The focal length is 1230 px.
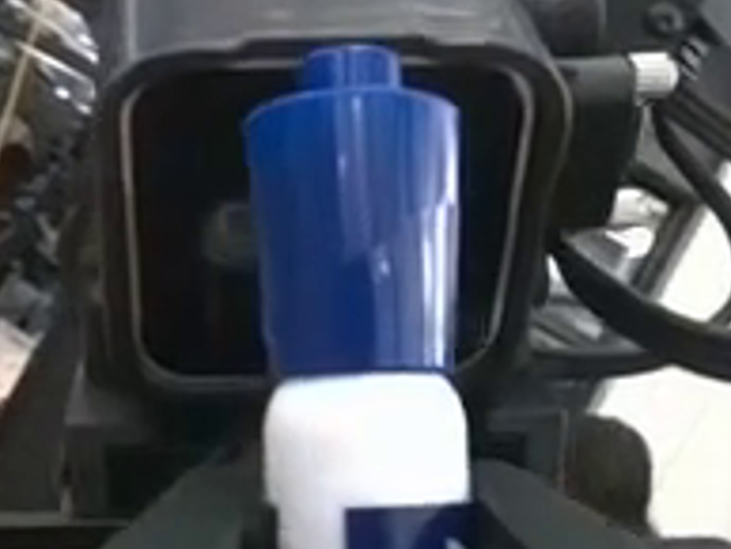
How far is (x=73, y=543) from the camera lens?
0.443 ft

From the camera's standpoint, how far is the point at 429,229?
103 mm

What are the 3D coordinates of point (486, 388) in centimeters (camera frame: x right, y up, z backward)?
(1.4, -1.4, -14.7)

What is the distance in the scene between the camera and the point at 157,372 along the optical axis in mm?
138

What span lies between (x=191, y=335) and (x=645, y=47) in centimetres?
10.3

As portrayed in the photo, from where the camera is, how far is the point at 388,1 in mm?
133

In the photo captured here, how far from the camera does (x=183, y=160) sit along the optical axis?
127mm

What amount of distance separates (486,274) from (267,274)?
4.4cm

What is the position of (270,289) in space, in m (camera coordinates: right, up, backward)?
(-0.008, -0.001, -0.104)

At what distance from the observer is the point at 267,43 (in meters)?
0.12

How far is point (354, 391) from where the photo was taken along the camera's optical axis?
9.8 cm

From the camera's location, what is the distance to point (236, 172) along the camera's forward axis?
129mm

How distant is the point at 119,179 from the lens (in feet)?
0.42

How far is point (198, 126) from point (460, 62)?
28mm

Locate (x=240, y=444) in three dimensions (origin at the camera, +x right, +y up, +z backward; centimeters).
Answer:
(-1.5, -2.0, -14.4)
